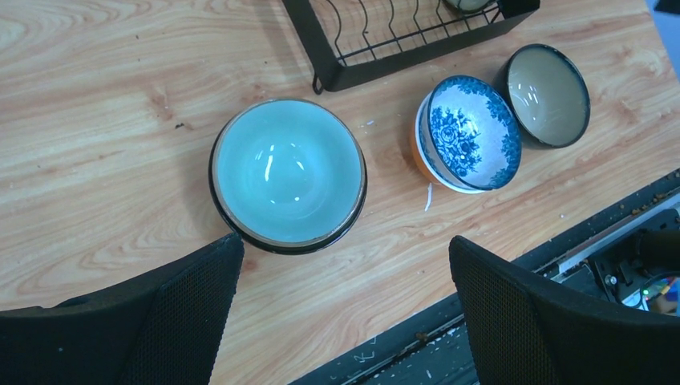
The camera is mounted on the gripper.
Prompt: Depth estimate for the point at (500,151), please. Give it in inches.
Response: 14.6

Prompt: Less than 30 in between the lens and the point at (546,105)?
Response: Yes.

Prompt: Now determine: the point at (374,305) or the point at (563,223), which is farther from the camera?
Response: point at (563,223)

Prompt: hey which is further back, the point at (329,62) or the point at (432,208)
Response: point at (432,208)

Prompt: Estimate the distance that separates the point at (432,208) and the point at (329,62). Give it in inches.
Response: 7.7

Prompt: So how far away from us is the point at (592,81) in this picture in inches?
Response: 20.3

